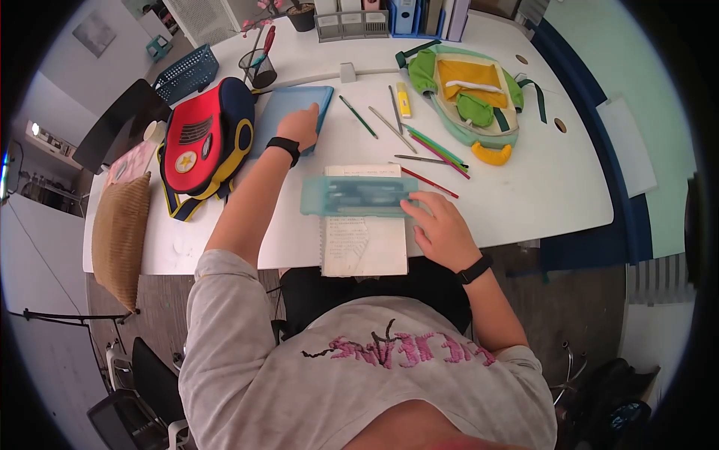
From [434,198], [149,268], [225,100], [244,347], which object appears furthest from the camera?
[149,268]

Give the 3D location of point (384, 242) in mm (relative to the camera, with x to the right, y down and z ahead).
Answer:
(58, 21, 403)

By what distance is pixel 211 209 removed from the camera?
20.08 inches

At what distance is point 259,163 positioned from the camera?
357mm

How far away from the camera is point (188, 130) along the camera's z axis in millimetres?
459

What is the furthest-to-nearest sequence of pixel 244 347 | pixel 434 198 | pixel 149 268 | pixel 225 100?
pixel 149 268
pixel 225 100
pixel 434 198
pixel 244 347

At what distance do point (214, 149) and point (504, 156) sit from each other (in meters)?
0.649

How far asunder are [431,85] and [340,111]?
0.777ft

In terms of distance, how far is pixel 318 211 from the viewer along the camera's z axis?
1.332 ft

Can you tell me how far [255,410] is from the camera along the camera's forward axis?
0.149 m

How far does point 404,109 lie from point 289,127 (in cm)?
27.6

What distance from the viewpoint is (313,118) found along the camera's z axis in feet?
1.432

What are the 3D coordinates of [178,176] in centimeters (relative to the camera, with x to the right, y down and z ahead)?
(-41.0, -12.9, 42.4)

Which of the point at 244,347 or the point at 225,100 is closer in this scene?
the point at 244,347

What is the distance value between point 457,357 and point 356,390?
149 millimetres

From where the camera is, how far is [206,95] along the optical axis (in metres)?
0.486

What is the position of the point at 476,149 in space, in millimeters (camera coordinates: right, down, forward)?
(286, -185, 447)

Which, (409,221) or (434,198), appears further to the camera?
(409,221)

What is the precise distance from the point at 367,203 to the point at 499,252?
114.8cm

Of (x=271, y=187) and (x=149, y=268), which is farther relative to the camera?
(x=149, y=268)

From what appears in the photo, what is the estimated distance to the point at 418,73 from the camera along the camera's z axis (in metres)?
0.457

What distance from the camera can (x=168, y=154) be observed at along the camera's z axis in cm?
42.1

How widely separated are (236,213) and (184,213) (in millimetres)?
319
